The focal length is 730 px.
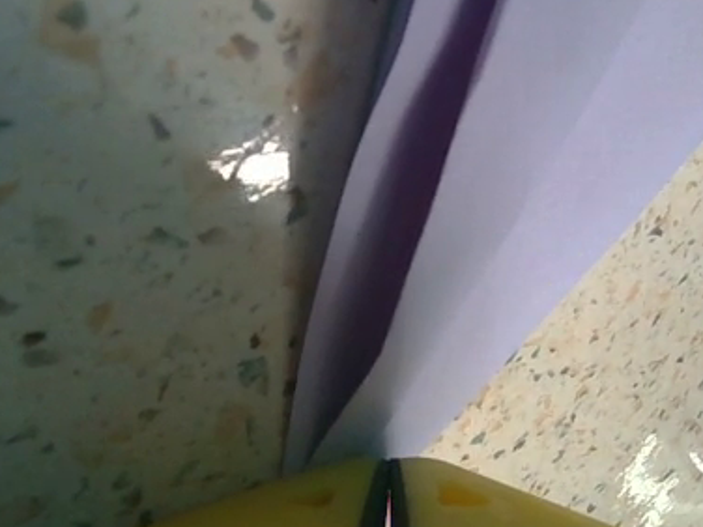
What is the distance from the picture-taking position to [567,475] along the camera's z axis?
0.14 metres

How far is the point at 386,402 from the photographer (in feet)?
0.29

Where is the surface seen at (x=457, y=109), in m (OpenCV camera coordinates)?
(0.011, -0.015, 0.071)

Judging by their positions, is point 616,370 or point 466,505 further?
point 616,370

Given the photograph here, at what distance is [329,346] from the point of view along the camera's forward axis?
7.7 centimetres

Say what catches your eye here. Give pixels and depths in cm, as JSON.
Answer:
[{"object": "folded paper", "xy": [597, 96], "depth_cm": 8.4}]

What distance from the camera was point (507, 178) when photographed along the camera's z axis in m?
0.08

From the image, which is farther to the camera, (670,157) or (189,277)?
(670,157)

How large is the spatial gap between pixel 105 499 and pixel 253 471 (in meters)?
0.02

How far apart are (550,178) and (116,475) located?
0.188 ft

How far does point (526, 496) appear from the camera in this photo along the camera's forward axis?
0.254 feet

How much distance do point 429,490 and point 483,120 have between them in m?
0.04

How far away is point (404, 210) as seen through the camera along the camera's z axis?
0.07 meters

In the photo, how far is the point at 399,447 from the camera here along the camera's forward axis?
0.09 m

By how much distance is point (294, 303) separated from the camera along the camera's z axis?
0.07 meters

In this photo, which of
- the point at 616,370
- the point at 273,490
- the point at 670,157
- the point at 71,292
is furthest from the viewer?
the point at 616,370

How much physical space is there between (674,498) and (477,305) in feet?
0.43

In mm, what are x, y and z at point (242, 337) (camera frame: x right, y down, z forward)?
(-10, 7, 70)
